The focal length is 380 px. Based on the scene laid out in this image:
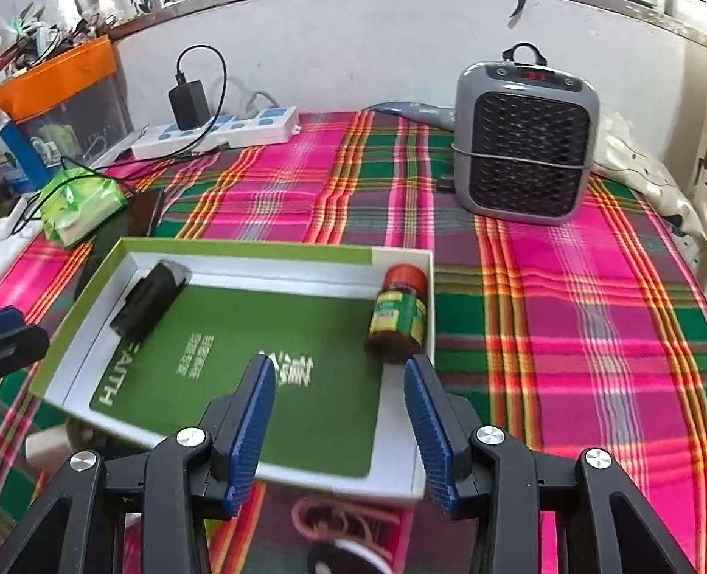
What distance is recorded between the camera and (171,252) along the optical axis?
0.262 meters

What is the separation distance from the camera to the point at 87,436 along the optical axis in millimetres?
167

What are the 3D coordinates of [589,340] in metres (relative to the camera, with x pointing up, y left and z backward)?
(-0.038, -0.159, -0.215)

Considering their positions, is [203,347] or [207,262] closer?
[203,347]

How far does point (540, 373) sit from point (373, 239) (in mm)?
166

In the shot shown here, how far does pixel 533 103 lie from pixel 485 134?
4.5 centimetres

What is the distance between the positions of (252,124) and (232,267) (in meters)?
0.277

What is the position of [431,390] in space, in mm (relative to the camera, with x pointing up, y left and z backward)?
(-28, -21, -97)

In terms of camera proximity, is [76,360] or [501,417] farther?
[76,360]

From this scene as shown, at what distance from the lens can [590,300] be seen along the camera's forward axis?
0.781ft

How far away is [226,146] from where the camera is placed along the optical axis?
0.456m

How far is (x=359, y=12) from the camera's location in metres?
0.419

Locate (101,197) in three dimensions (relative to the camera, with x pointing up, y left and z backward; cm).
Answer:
(9.5, 27.1, -33.0)

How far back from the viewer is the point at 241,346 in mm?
230

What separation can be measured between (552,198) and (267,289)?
0.770 ft

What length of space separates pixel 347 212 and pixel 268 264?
101 millimetres

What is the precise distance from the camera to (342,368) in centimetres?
21.8

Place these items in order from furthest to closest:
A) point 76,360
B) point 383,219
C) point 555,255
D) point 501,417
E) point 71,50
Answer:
point 71,50
point 383,219
point 555,255
point 76,360
point 501,417

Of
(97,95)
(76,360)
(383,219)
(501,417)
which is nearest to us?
(501,417)

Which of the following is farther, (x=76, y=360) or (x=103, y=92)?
(x=103, y=92)

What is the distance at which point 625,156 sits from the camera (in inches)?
13.42

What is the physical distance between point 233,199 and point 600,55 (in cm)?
53.3

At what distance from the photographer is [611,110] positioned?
1.328 feet
